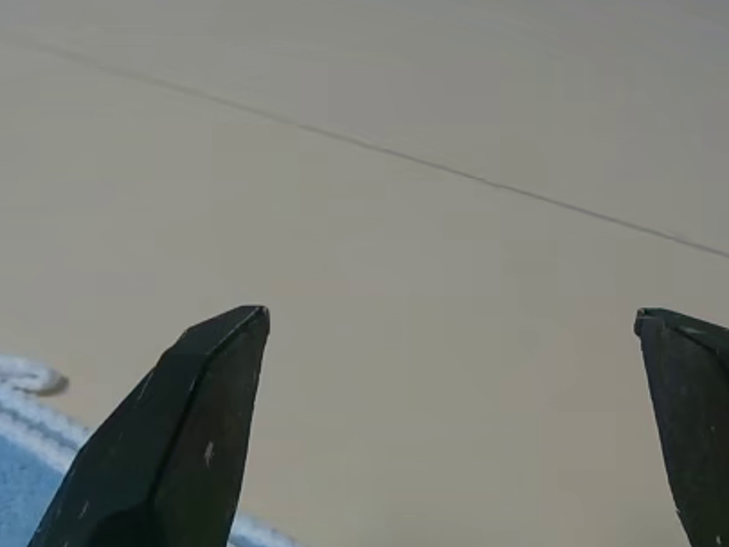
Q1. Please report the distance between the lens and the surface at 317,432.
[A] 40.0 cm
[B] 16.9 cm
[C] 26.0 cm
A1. [C]

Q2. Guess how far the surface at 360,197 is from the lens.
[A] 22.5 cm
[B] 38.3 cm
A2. [B]

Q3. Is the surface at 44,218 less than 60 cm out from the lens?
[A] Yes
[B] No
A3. [A]

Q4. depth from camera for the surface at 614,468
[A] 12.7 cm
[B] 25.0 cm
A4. [B]

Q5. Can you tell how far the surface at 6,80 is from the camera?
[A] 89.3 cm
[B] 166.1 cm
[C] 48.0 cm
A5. [C]

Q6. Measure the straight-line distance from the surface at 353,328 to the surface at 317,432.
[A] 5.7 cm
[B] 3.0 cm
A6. [A]

